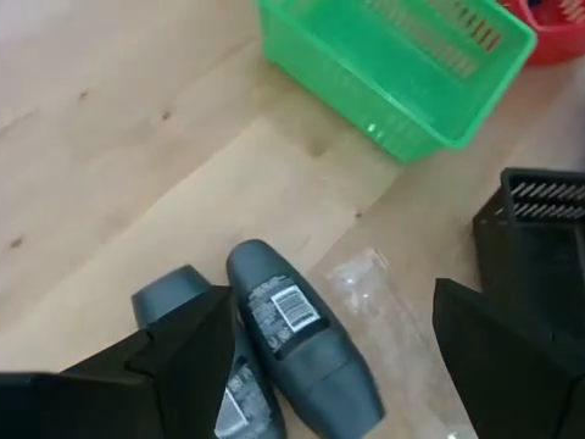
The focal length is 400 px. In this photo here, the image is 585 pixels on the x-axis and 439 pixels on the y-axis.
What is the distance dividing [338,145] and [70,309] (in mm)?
194

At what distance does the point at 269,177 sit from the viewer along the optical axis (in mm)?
260

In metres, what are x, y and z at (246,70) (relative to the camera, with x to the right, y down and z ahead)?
(-0.032, -0.106, 0.280)

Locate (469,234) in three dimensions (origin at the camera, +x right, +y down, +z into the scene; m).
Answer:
(0.123, 0.011, 0.271)

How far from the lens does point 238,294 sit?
0.724 feet

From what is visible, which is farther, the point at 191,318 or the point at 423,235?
the point at 423,235

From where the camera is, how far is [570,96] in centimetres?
32.4

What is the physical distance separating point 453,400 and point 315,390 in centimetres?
9.9

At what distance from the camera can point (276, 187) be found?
0.849 ft

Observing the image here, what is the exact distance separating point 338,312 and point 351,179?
0.089 meters

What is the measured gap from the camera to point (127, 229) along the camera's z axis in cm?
23.6

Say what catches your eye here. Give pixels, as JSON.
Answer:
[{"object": "clear plastic scrap", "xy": [362, 274]}]

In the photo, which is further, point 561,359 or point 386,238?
point 386,238

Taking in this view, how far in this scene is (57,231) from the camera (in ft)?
0.752

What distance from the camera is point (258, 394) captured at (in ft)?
0.667

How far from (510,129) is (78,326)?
0.326 m

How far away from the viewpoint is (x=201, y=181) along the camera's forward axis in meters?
0.252

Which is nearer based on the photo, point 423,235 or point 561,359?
point 561,359
